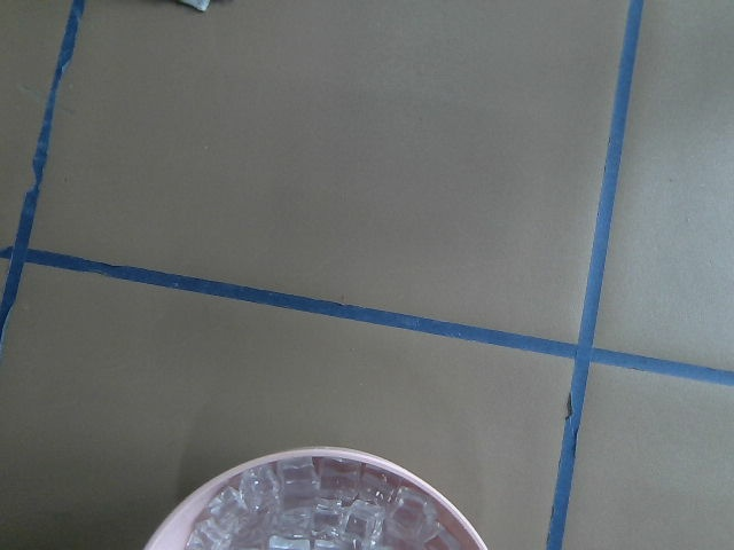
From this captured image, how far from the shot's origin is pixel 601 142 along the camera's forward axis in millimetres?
382

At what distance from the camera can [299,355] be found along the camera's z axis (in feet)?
1.222

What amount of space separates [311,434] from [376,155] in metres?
0.203

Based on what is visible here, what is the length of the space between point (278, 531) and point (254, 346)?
120 millimetres

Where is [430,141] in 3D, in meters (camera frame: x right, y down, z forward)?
(0.045, -0.095, 0.383)

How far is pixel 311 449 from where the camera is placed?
0.893 ft

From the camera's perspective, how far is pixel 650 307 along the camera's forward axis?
37.5 centimetres

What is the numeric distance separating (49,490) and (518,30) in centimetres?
46.7

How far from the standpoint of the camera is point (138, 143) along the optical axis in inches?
15.06

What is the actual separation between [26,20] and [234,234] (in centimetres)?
22.4

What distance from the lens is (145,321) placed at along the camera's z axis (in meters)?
0.374

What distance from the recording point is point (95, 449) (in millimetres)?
368

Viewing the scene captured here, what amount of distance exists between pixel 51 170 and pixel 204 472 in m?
0.242

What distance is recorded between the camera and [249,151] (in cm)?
38.2

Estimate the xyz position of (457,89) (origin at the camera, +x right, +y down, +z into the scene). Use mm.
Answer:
(64, -133, 385)

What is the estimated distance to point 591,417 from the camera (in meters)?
0.370

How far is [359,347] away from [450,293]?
2.93 inches

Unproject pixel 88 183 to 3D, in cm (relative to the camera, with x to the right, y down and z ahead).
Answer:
(-20.1, -6.4, 38.0)
